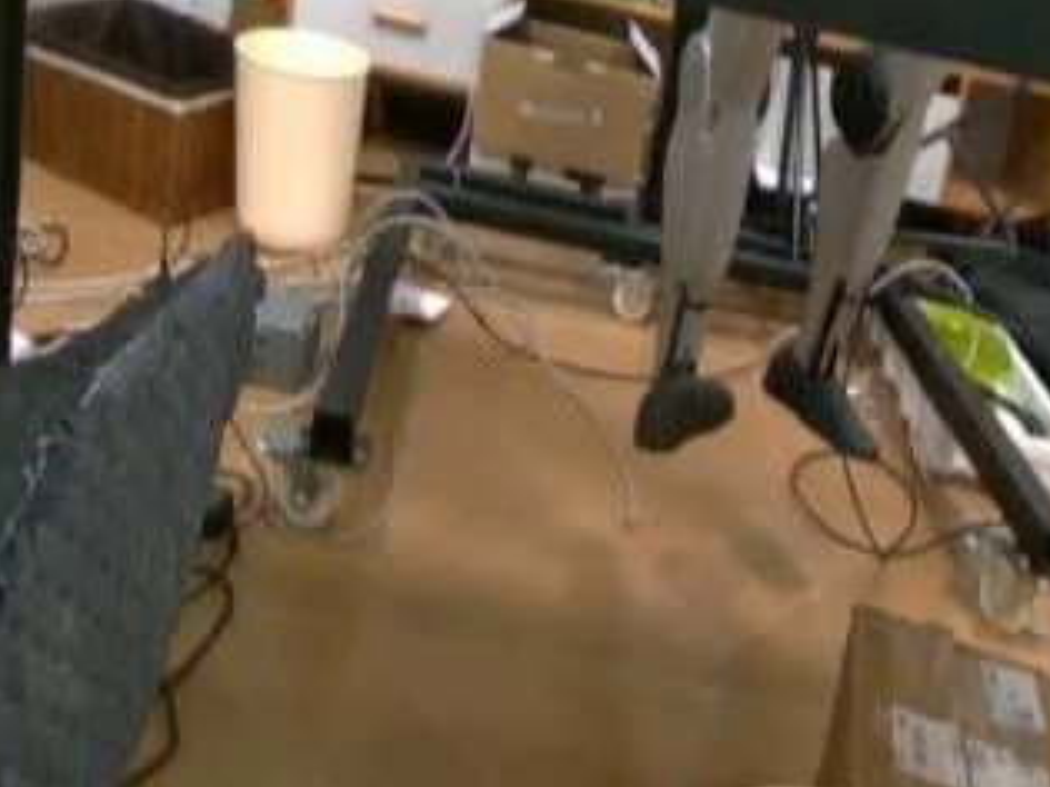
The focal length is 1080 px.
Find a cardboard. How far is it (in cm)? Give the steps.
Location: (565, 95)
Opposite edges: (480, 84), (647, 117)
Size in the image = √((647 - 480)² + (117 - 84)²) = 170 px
True size ≈ 33.8 cm
Distance = focal length · true size / size in the image = 1080 · 33.8 / 170 = 214.7 cm
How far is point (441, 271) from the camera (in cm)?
206.3
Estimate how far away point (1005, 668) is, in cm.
106.7
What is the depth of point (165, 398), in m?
0.101
